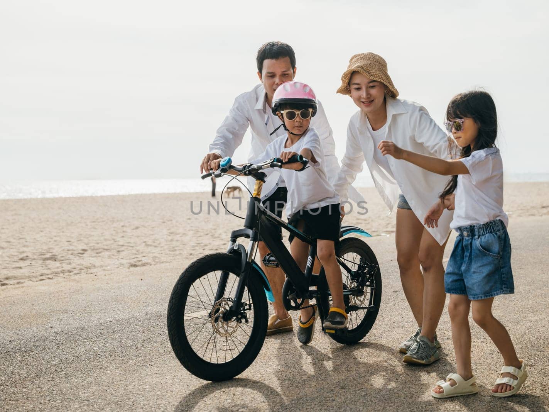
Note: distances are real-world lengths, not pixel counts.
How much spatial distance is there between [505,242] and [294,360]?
165 cm

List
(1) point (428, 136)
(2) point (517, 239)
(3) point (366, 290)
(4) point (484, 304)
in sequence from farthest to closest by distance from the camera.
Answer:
1. (2) point (517, 239)
2. (3) point (366, 290)
3. (1) point (428, 136)
4. (4) point (484, 304)

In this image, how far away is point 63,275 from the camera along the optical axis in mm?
8154

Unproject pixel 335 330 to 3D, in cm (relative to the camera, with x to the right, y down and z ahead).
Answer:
(44, 91, 382)

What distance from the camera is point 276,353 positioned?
392cm

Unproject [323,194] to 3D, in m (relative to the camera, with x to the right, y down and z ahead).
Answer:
(0.35, -0.08, 3.79)

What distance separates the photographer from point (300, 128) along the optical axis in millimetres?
3682

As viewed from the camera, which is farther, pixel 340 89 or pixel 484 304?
pixel 340 89

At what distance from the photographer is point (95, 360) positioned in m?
3.80

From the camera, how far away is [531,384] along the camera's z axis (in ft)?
10.3

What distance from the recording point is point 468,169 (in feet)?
9.69

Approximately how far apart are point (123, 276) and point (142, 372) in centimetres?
404

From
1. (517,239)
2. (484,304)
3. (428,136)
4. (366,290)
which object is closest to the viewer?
(484,304)

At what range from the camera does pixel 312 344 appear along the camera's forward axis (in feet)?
13.6

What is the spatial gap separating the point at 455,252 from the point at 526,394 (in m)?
0.90

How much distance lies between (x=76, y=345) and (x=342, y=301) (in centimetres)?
214

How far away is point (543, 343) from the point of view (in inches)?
150

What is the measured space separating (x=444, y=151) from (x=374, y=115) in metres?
0.63

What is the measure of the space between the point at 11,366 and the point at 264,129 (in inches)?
104

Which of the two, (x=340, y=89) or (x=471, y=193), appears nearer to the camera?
(x=471, y=193)

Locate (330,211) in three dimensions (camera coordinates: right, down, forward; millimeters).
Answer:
(408, 40, 3843)

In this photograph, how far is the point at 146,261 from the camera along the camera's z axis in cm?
940

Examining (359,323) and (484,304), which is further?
(359,323)
